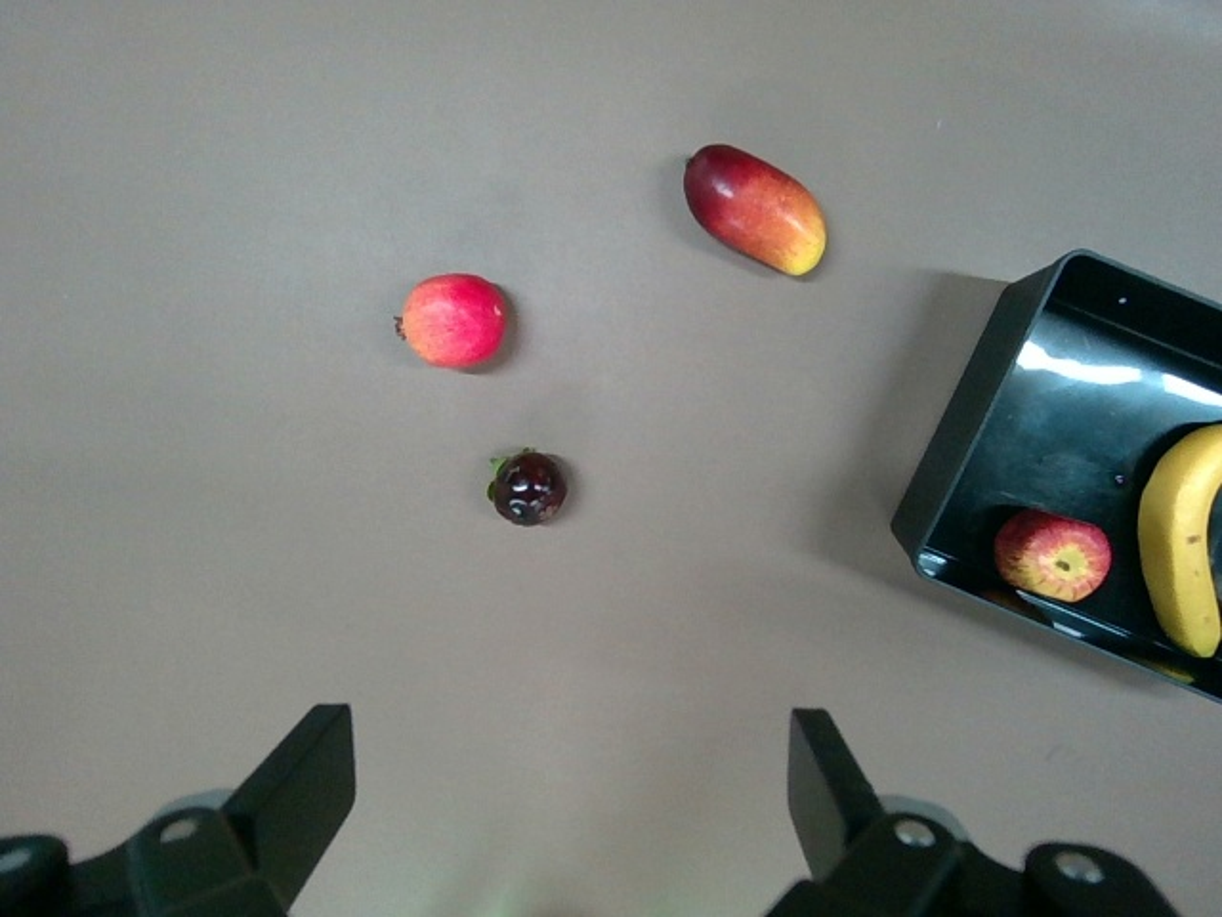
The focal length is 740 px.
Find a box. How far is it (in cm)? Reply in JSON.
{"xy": [967, 438], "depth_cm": 52.4}
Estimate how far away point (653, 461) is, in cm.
62.4
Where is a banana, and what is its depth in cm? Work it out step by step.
Pixel: (1182, 537)
Endpoints: (1179, 440), (1179, 646)
Size in pixels = 646 - 440 = 206 px
Physical size ≈ 16.1 cm
Depth = focal length · physical size / size in pixels = 740 · 16.1 / 206 = 57.8 cm
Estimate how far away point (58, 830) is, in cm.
72.8
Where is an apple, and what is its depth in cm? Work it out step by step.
Pixel: (1054, 558)
Endpoints: (1040, 595), (1062, 515)
Size in pixels = √((1062 - 1040)² + (595 - 515)²) = 83 px
Physical size ≈ 6.1 cm
Depth = focal length · physical size / size in pixels = 740 · 6.1 / 83 = 54.4 cm
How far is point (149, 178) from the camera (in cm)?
62.7
